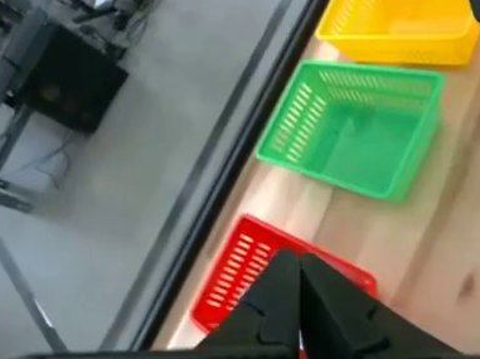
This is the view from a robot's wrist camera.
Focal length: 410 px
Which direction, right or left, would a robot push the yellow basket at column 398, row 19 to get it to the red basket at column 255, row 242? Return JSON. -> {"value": "left"}
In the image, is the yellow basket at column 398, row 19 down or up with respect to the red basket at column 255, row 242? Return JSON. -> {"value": "up"}
